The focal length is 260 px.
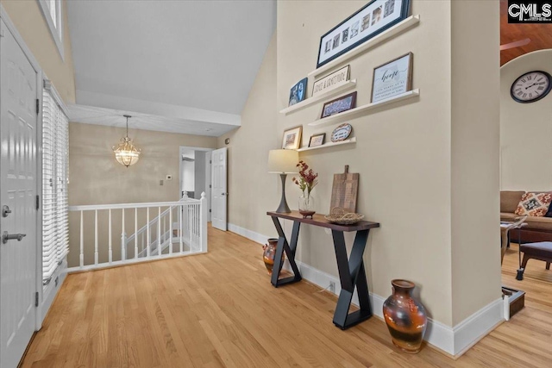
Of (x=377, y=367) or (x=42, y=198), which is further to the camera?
(x=42, y=198)

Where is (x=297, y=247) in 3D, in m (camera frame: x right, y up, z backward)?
(0.27, -0.79, -3.22)

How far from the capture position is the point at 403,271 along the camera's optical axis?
2.03 metres

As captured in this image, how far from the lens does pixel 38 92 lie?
208cm

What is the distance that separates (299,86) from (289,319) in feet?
8.25

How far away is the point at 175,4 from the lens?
3.82 m

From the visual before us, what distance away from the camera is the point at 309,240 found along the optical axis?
9.96 ft

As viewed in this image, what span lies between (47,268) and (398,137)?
3.31 metres

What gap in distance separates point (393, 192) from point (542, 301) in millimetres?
1904

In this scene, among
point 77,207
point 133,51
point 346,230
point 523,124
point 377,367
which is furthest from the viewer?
point 523,124

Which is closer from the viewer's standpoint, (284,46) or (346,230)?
(346,230)

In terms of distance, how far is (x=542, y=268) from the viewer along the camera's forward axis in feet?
10.9

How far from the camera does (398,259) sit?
207 cm

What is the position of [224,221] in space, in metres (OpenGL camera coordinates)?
(-1.20, -0.87, -6.07)

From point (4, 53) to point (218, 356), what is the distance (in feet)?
7.31

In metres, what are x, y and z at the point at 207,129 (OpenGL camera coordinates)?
(-1.61, 1.28, -6.12)

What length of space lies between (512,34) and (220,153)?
236 inches

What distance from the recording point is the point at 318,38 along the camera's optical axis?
9.61 ft

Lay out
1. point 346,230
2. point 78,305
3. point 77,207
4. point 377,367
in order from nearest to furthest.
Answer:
point 377,367
point 346,230
point 78,305
point 77,207

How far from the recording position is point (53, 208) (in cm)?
265

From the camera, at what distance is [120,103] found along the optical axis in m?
4.59

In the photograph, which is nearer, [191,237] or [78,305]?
[78,305]

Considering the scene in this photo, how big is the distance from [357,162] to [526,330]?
180 cm
